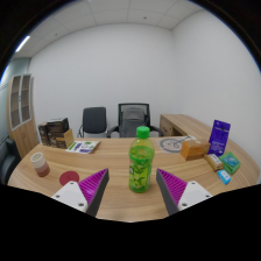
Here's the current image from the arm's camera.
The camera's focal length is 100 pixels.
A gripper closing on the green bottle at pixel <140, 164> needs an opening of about 53mm.
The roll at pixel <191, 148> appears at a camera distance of 380mm.
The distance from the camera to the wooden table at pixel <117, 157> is 444mm.
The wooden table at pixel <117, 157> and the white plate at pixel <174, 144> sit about 326mm from each other.
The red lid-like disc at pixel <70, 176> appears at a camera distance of 302mm.
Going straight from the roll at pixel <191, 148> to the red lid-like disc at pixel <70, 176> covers 506mm.
